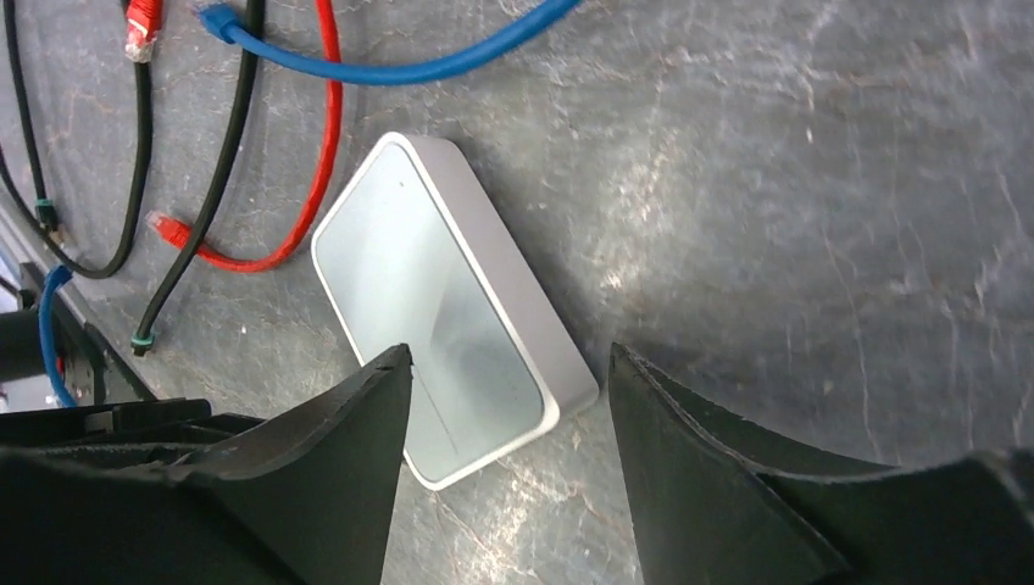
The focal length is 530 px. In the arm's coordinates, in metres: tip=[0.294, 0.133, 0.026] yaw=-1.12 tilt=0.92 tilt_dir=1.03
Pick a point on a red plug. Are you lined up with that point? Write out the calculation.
Red plug: at (142, 24)
Going straight down, the gripper lands at: (510, 354)
Gap right in the image ≈ -0.255 m
Gap up in the image ≈ 0.140 m
Image right, in the arm's axes = (cos(yaw), sin(yaw)) = (cos(-1.12), sin(-1.12)) = (0.436, -0.900)
Image up, in the arm's axes = (-sin(yaw), cos(yaw)) = (0.900, 0.436)
Move = gap right × image right + gap up × image up = -0.255 × (0.436, -0.900) + 0.140 × (0.900, 0.436) = (0.015, 0.291) m
New position = tip + move = (0.294, 0.133) + (0.015, 0.291) = (0.309, 0.424) m
Distance to move = √(0.015² + 0.291²) = 0.291 m
Lined up (within 0.02 m)? 0.291 ≥ 0.02, so no
